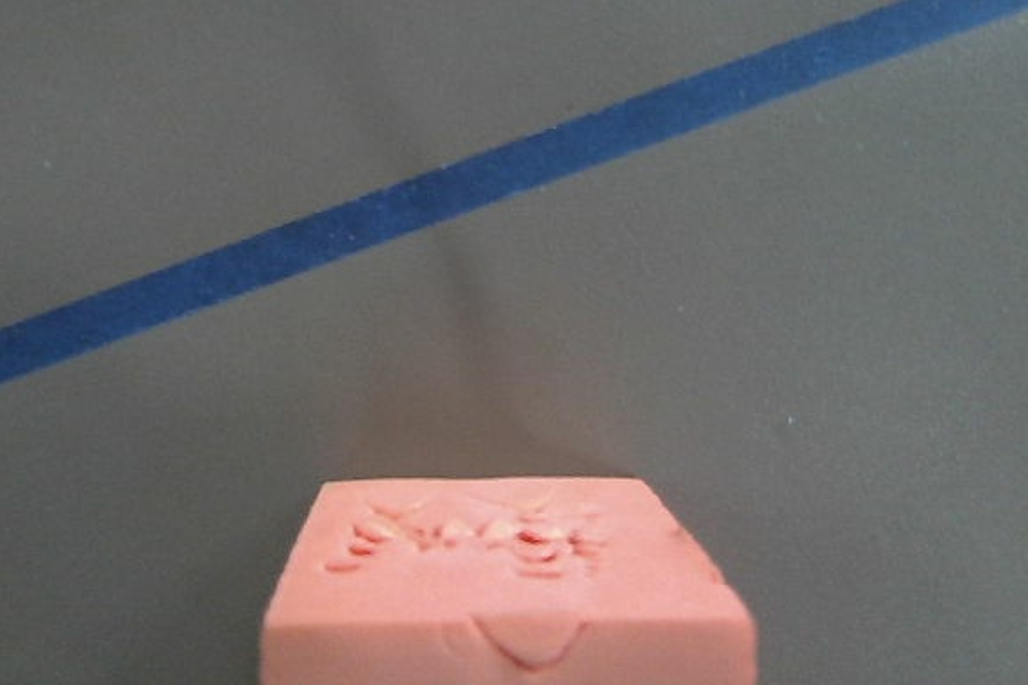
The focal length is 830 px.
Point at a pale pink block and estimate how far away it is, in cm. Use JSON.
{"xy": [565, 578], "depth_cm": 11.3}
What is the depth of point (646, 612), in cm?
10.3
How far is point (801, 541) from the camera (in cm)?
16.3
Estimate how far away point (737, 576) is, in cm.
16.3
